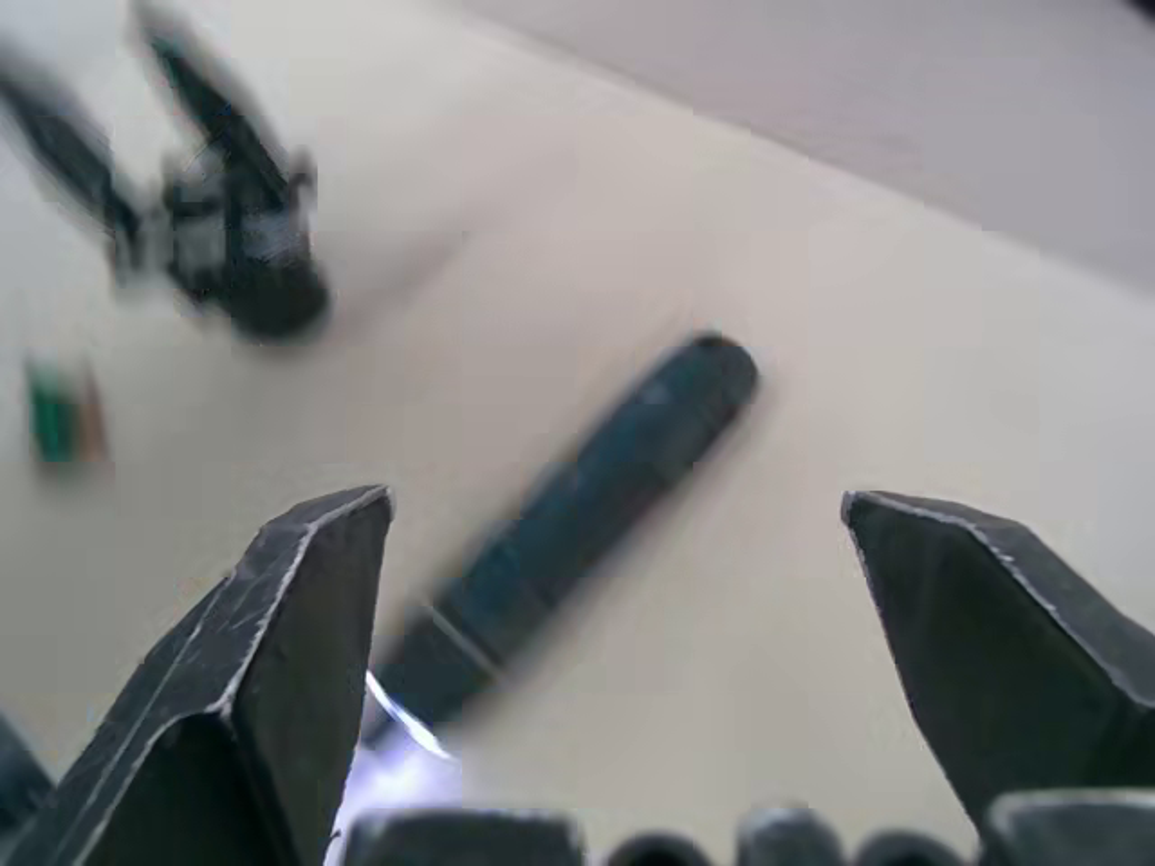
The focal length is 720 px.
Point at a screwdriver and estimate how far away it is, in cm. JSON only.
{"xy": [578, 497], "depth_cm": 23.4}
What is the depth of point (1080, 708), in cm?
6.1
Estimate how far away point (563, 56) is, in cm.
36.5
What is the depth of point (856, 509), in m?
0.101
